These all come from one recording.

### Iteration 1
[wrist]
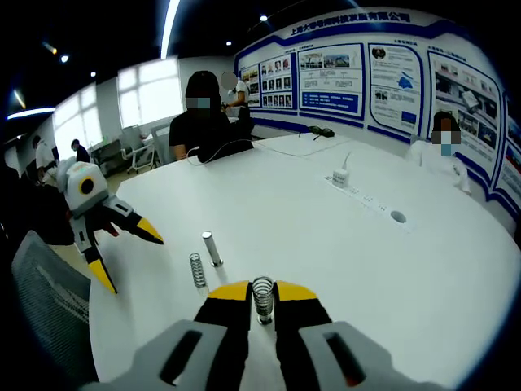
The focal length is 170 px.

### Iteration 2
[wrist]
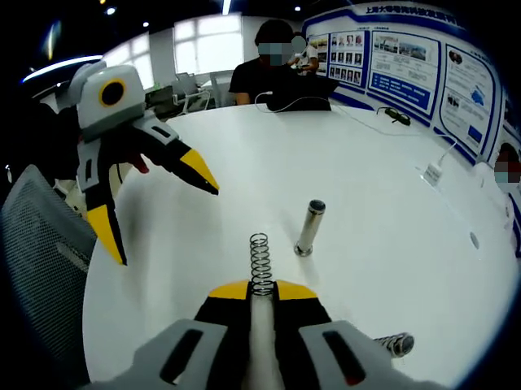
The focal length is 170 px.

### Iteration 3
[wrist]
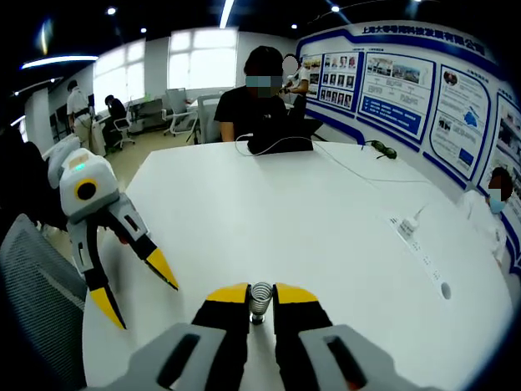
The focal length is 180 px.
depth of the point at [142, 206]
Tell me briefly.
Maybe 30.0 cm.
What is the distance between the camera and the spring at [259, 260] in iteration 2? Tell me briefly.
Somewhere near 14.2 cm.
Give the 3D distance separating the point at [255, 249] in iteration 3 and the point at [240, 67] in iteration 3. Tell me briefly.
Roughly 472.1 cm in a straight line.
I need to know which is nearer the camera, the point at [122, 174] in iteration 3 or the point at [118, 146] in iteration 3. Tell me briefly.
The closer one is the point at [122, 174] in iteration 3.
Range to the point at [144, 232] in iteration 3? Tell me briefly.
That's 16.3 cm.
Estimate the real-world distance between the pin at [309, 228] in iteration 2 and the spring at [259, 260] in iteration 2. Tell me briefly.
roughly 5.4 cm
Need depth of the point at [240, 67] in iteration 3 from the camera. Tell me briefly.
It's 356.5 cm away.
